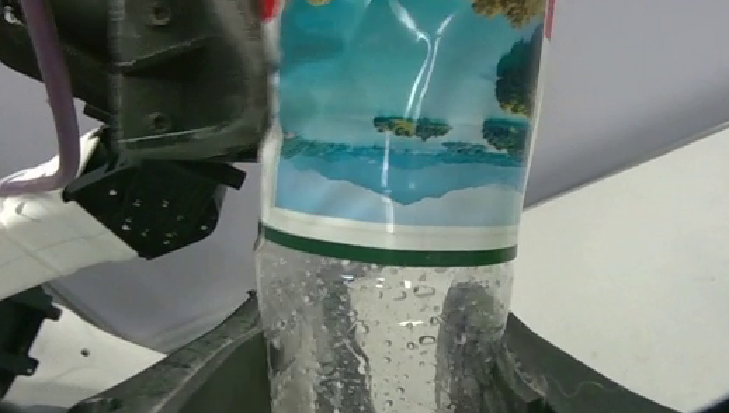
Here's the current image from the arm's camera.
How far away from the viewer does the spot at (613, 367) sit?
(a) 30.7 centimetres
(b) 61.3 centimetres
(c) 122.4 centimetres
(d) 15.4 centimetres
b

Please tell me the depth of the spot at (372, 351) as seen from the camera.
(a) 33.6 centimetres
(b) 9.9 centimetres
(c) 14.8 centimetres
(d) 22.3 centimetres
b

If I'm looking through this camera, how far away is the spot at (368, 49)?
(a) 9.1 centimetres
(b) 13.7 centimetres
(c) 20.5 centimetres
a

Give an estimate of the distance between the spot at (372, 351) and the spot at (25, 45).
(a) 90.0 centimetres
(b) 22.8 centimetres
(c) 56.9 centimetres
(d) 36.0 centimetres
b

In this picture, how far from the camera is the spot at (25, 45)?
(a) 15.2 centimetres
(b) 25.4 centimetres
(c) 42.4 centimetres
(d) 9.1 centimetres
b

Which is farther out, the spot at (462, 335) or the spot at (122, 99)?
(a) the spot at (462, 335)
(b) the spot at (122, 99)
b

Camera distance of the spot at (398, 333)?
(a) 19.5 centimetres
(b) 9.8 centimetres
b

